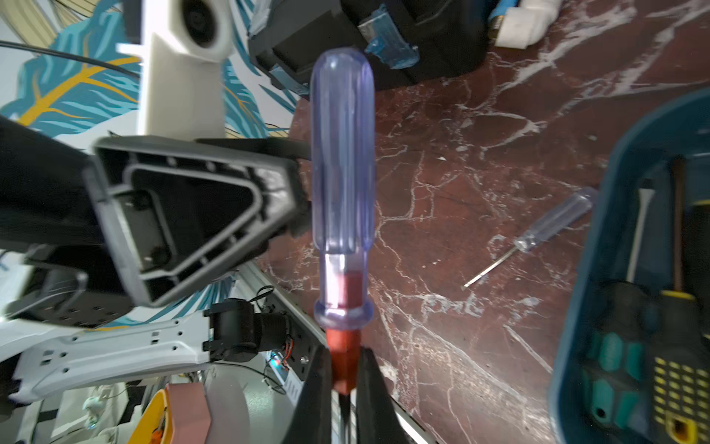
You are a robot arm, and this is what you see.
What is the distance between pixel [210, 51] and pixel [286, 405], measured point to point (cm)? 50.9 cm
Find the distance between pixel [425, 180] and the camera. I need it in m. 0.347 m
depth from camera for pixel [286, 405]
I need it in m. 0.449 m
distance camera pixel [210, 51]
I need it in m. 0.134 m
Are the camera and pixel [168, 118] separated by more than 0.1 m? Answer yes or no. Yes
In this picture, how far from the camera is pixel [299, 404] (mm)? 68 mm
